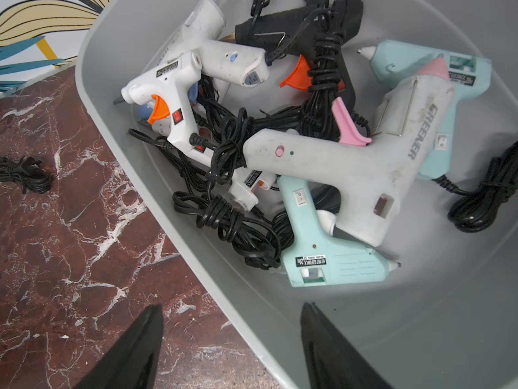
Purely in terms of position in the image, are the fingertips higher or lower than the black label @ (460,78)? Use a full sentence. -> The fingertips are lower in the image.
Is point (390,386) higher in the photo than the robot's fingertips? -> No.
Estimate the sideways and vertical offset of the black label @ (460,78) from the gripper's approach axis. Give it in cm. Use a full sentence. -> The alignment correction needed for the black label @ (460,78) in the gripper's frame is 21.3 cm to the right and 8.5 cm up.
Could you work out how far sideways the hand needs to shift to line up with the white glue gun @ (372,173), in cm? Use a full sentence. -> I need to move sideways to line up with the white glue gun @ (372,173), and the move is 11.8 cm to the right.
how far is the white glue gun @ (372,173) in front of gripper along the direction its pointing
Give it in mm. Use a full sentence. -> Ignoring sideways offset, the white glue gun @ (372,173) is ahead of the fingertips along the tool axis by 108 mm.
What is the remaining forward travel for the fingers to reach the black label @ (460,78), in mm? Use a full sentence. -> Ignoring sideways offset, the black label @ (460,78) is ahead of the fingertips along the tool axis by 164 mm.
